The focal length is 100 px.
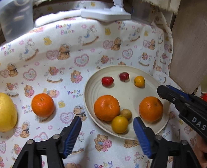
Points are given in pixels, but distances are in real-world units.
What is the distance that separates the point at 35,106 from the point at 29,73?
0.284 feet

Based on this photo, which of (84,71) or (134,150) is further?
(84,71)

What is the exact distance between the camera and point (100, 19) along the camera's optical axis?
17.3 centimetres

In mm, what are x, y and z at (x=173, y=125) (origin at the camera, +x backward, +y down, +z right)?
(-180, 101, 180)

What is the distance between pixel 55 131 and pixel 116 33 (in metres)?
0.257

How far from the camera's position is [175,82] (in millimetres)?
314

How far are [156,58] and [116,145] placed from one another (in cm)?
30.5

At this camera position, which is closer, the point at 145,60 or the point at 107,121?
the point at 107,121

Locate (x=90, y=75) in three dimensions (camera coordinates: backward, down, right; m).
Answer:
(-0.253, -0.024, -0.035)

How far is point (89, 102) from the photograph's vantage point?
0.623 feet

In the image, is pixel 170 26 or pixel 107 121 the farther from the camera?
pixel 170 26

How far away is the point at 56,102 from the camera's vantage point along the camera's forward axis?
19.7 centimetres

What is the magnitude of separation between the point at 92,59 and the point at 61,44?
87 mm

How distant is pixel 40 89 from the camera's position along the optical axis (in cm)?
20.4

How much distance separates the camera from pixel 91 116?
0.500ft

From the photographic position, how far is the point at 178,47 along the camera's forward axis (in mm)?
259

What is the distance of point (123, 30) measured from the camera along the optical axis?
0.216 metres
